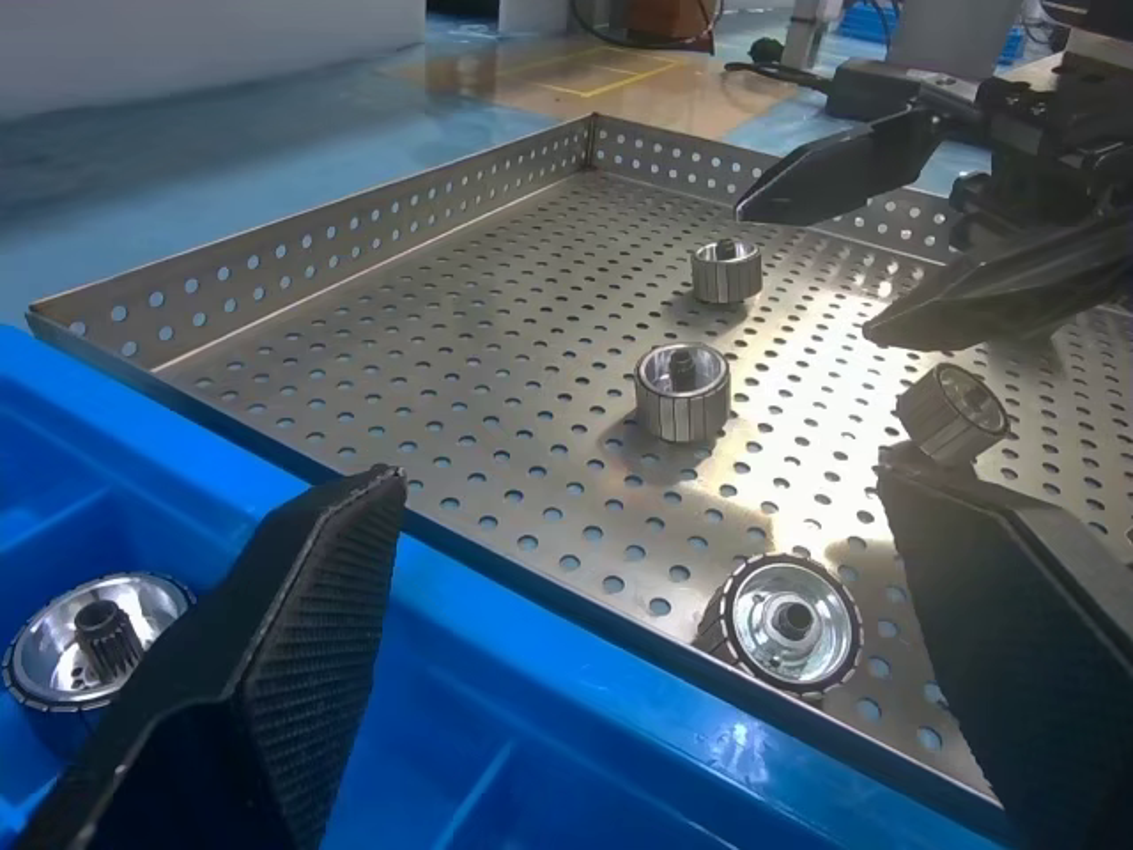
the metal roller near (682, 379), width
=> 1.3 in
